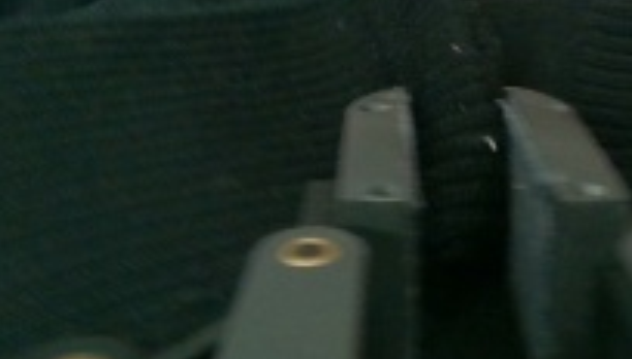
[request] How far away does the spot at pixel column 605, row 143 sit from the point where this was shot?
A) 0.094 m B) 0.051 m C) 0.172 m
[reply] A
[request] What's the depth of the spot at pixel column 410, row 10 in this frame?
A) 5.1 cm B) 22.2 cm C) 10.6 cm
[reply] C
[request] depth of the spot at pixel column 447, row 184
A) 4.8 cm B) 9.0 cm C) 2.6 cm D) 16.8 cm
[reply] B
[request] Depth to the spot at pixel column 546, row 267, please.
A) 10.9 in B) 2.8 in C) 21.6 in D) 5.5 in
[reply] B
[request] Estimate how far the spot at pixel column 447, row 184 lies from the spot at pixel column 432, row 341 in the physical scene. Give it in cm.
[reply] 2.0 cm
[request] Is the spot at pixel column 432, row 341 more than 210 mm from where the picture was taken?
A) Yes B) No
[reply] B
